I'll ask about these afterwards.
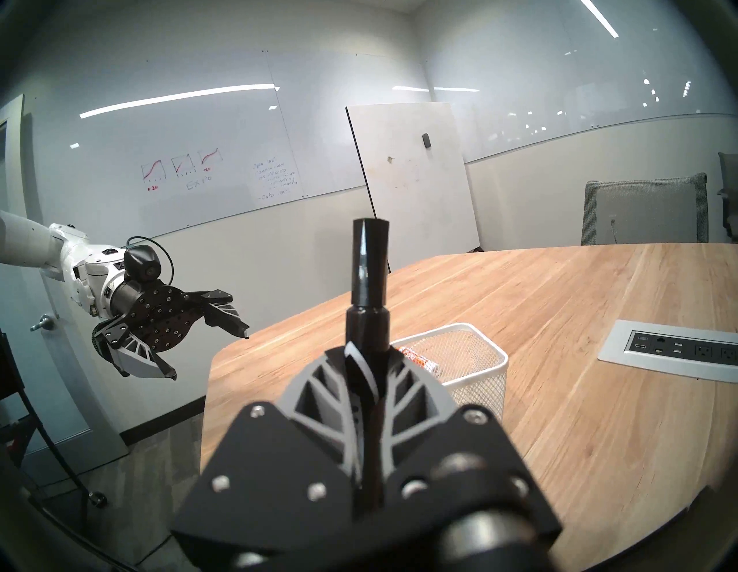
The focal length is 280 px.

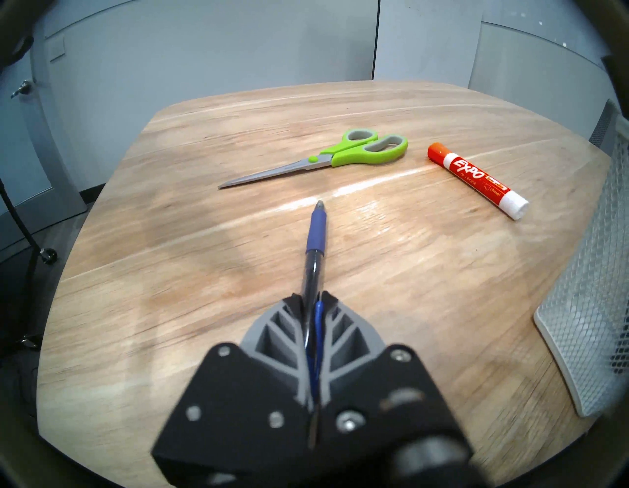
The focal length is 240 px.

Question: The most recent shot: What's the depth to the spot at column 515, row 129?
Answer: 0.38 m

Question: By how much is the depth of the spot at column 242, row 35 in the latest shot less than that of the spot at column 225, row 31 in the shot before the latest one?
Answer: 0.36 m

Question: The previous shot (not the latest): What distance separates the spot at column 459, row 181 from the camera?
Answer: 2.72 m

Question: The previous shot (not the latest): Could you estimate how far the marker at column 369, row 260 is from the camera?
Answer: 0.10 m

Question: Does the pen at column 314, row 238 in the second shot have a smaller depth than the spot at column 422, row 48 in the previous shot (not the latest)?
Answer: yes

